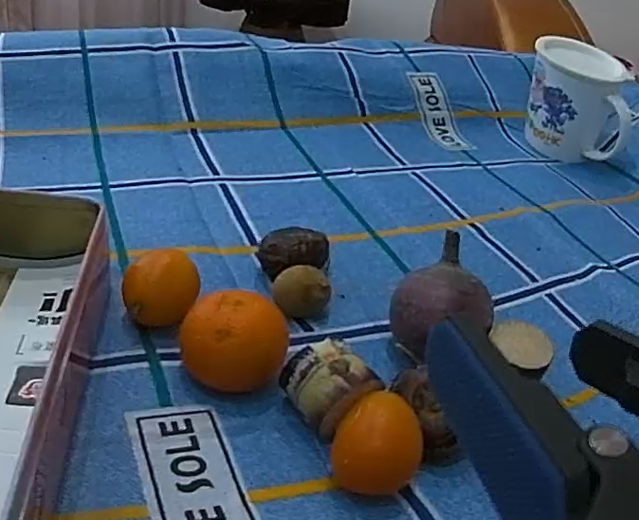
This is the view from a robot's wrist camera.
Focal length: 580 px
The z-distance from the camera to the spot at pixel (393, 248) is 36.1 cm.
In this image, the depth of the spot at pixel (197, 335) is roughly 23.5 cm.
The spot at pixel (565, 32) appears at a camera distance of 136.2 cm.
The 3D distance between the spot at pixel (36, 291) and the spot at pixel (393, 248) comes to 21.0 cm.
